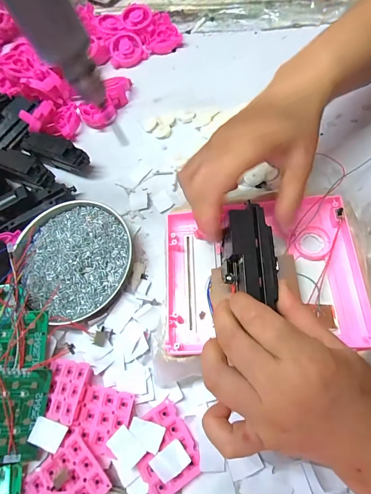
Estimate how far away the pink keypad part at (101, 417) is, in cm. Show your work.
Opposite edges: (123, 392), (99, 458)
Actual size ≈ 6.2 cm
Apparent size = √((123 − 99)² + (458 − 392)²) = 70 px
Focal length ≈ 290 px
Depth = focal length × actual size / apparent size = 290 × 6.2 / 70 = 25.7 cm
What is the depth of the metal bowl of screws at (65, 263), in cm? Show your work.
Opposite edges: (72, 201), (72, 324)
Actual size ≈ 13.4 cm
Apparent size = 324 − 201 = 123 px
Depth = focal length × actual size / apparent size = 290 × 13.4 / 123 = 31.6 cm
